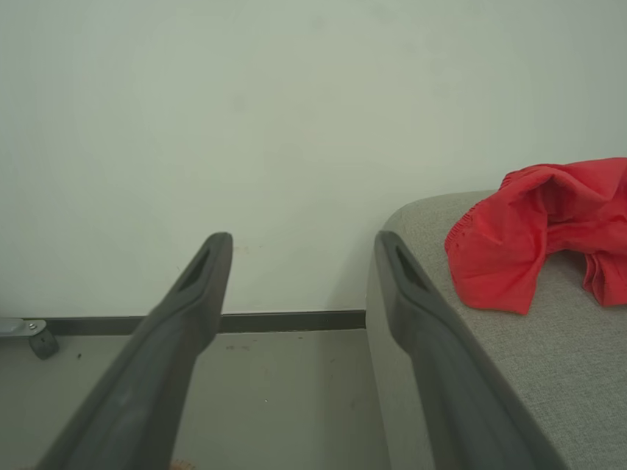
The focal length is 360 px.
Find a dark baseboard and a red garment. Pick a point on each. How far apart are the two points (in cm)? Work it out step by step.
Dark baseboard: pixel (341, 320), depth ≈ 74.3 cm
Red garment: pixel (573, 206), depth ≈ 29.1 cm
Offset across the image ≈ 25.5 cm
Depth offset = 74.3 - 29.1 = 45.2 cm
Total distance = √(offset across the image² + depth offset²) = √(25.5² + 45.2²) = 51.9 cm
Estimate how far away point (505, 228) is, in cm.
29.7
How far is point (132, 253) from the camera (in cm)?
67.8
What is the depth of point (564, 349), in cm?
26.8
